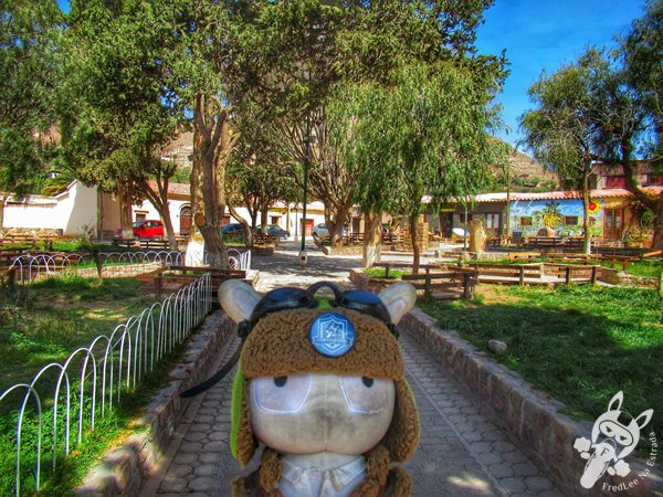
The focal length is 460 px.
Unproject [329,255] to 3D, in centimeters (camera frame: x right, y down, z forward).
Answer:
(-9, 41, 2638)

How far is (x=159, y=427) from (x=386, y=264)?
8642 mm

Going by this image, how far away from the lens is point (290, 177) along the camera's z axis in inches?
1094

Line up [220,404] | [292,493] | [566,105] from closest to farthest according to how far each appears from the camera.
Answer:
[292,493] → [220,404] → [566,105]

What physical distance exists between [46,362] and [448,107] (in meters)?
9.07

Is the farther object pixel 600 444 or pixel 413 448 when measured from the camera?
pixel 600 444

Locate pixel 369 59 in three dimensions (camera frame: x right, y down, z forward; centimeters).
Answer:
(109, -542, 1317)

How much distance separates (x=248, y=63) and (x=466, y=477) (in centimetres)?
1108

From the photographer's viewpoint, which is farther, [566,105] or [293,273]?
[566,105]

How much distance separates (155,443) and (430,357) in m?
4.15

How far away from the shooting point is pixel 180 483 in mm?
3275

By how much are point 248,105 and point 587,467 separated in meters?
11.7

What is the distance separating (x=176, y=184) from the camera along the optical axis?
43.0 meters

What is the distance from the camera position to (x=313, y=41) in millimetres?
12938

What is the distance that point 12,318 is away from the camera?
6.92 meters

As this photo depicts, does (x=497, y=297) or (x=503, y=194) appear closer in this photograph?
(x=497, y=297)

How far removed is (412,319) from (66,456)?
234 inches

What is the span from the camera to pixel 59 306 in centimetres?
854

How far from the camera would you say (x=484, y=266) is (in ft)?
43.6

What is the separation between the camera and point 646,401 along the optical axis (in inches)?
157

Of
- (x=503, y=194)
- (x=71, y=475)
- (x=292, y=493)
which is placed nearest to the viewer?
(x=292, y=493)

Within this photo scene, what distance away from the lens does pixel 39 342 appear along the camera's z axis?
19.0ft

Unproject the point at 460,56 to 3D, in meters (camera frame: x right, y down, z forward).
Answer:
(3.89, -5.79, 13.90)
